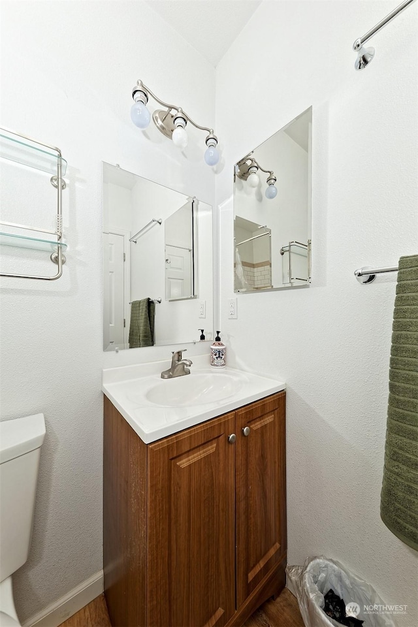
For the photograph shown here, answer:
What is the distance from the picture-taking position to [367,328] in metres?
0.85

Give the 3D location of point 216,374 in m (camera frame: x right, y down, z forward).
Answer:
(0.04, 0.32, 1.28)

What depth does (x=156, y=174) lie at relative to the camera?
1284mm

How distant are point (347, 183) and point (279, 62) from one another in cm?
76

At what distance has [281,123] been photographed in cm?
114

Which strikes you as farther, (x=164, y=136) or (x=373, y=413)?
(x=164, y=136)

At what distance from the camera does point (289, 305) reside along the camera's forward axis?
3.62ft

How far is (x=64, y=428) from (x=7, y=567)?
401 millimetres

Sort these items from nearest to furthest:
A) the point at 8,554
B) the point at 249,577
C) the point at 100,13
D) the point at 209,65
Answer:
the point at 8,554 < the point at 249,577 < the point at 100,13 < the point at 209,65

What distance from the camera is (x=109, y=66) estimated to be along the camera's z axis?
1113 millimetres

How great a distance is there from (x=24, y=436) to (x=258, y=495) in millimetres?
868

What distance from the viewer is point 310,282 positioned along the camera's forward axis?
101 cm

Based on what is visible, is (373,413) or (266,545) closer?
(373,413)

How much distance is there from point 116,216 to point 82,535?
1.39 meters

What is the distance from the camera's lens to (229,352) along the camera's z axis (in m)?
1.42

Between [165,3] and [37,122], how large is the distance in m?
0.96

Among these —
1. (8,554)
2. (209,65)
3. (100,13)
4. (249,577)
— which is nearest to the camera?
(8,554)

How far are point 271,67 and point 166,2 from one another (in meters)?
0.62

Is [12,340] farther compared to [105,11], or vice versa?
[105,11]

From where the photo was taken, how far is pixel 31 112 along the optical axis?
927mm

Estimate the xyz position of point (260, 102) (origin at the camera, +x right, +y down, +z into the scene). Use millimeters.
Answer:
(260, -1070, 1243)

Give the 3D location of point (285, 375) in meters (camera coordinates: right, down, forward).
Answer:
(0.34, 0.28, 1.11)

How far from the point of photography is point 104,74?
1.10m
